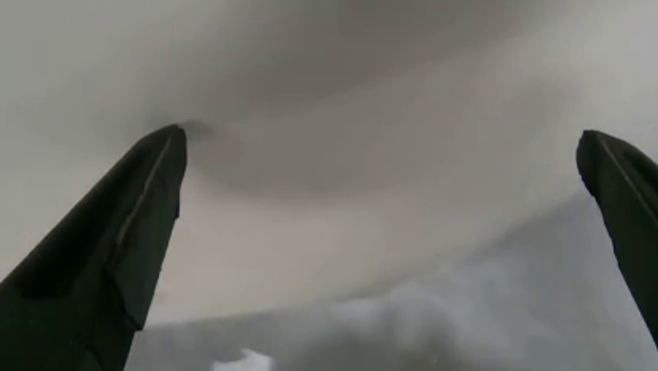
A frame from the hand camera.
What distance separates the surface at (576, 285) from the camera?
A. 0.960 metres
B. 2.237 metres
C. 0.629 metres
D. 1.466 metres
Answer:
C
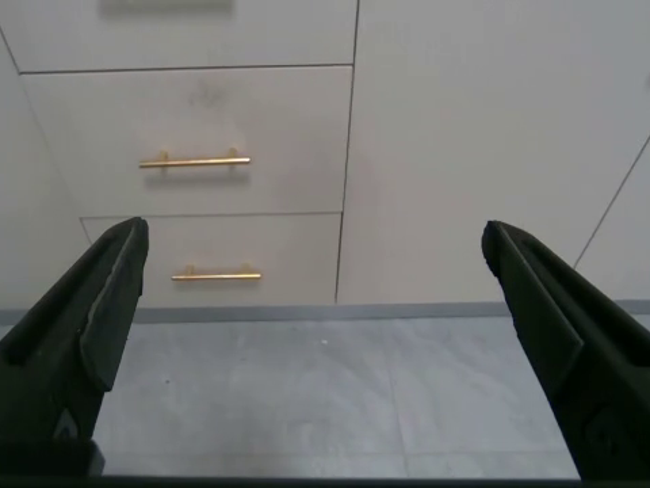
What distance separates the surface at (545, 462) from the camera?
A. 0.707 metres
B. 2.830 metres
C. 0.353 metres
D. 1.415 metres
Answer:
A
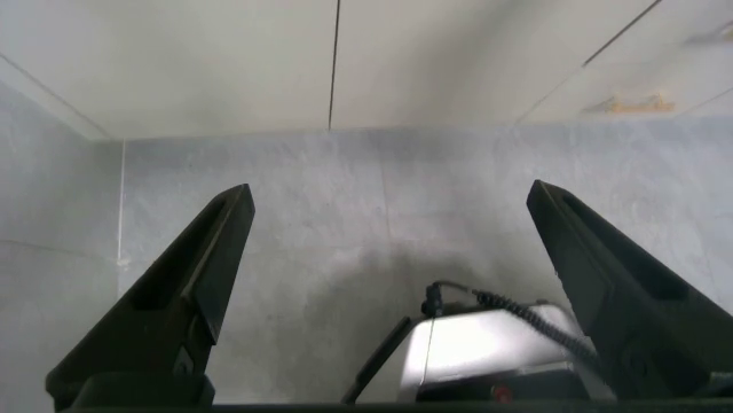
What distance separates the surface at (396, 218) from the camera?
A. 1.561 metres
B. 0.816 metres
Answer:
B
